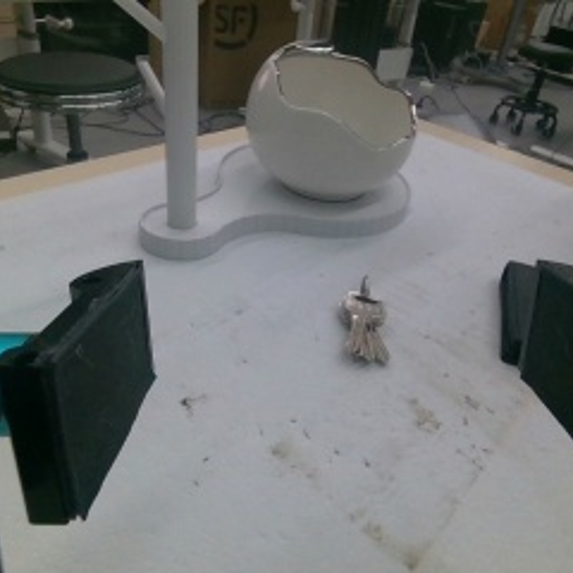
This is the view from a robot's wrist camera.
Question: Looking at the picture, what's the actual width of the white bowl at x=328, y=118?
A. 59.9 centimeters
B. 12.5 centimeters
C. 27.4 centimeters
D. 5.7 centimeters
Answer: B

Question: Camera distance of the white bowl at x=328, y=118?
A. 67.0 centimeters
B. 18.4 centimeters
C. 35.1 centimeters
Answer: C

